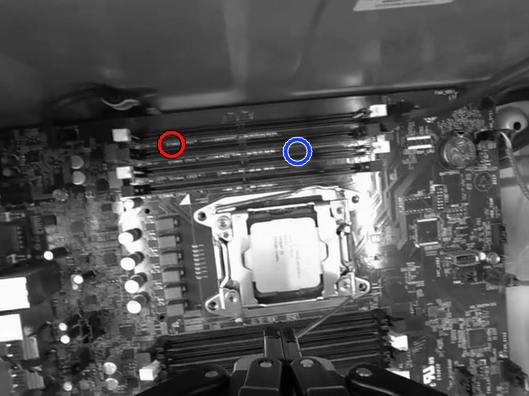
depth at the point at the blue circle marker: 19.7 cm.
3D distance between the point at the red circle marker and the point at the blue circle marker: 7.5 cm.
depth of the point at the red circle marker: 19.4 cm.
